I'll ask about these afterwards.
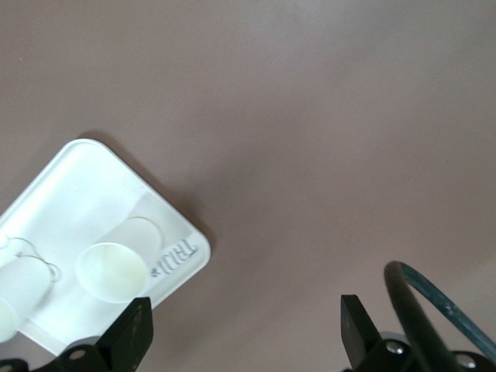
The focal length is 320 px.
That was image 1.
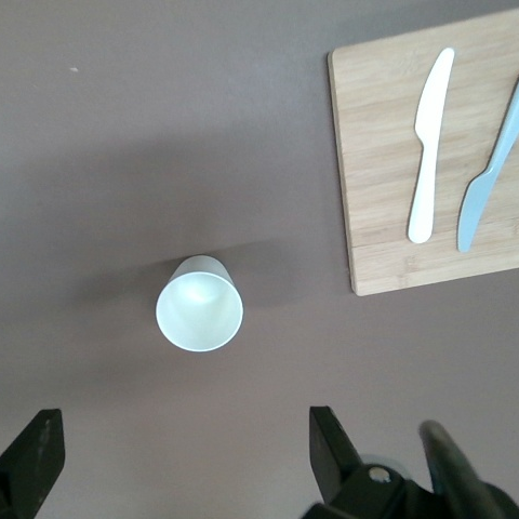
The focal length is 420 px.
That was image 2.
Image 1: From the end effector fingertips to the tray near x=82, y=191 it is 321 millimetres.
